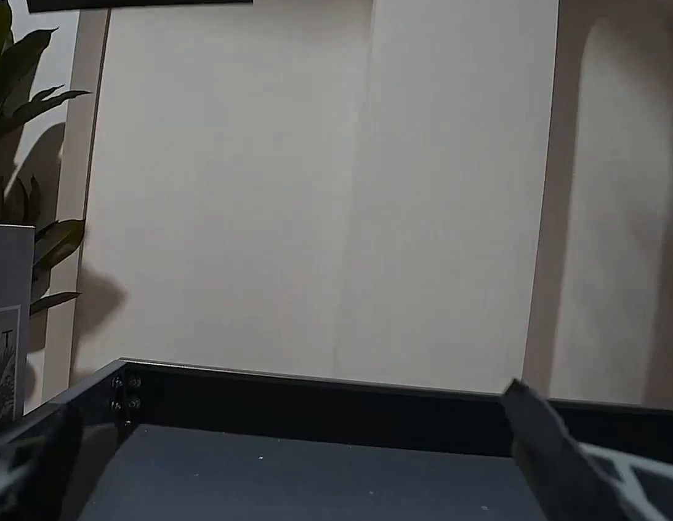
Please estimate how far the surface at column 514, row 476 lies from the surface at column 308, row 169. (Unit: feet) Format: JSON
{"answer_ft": 4.5}
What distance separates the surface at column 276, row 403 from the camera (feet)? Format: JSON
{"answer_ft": 1.7}
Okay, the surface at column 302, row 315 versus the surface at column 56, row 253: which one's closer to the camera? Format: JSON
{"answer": "surface at column 56, row 253"}
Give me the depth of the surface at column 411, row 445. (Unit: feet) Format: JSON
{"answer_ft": 1.7}
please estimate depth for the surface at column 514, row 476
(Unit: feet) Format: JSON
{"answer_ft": 1.6}
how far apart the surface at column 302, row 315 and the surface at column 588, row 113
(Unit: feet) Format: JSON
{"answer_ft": 3.5}
